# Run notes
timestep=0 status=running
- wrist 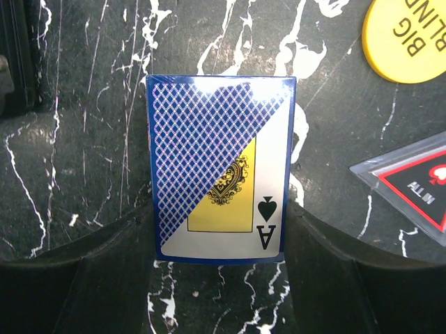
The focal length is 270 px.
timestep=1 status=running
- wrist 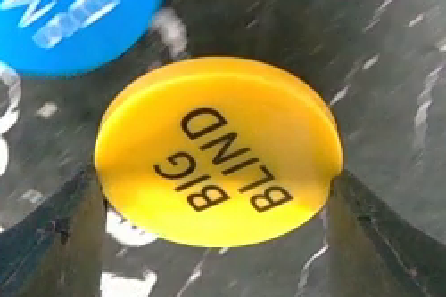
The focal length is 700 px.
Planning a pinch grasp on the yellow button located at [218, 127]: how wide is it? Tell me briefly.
1.9in wide.
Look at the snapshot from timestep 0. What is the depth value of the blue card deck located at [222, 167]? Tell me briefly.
Close to 4.9in.
